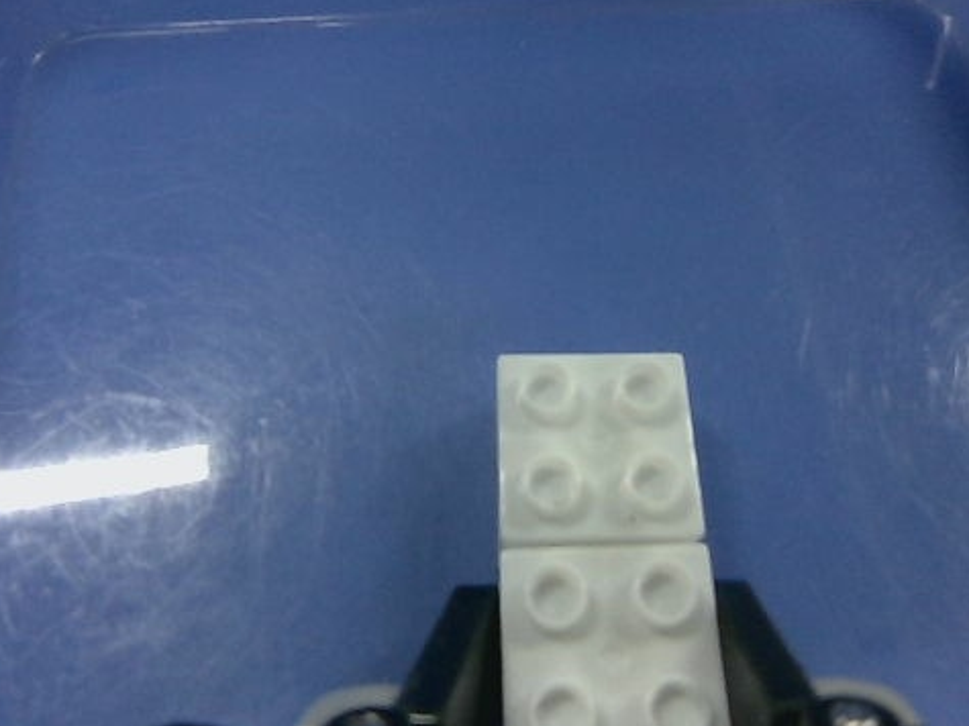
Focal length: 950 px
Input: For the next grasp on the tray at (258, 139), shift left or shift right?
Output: left
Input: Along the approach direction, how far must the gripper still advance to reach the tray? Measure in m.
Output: 0.054 m
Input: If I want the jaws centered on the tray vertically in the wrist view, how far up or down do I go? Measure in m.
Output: up by 0.087 m
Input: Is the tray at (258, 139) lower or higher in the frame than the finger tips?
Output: higher
